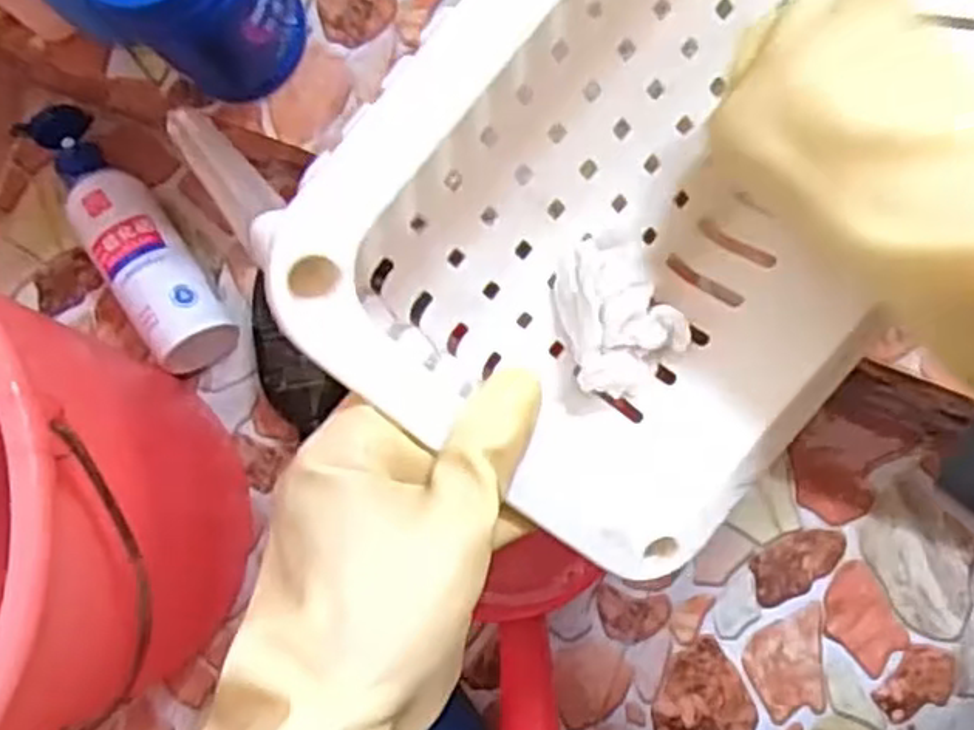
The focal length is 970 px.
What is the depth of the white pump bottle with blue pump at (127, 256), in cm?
73.8
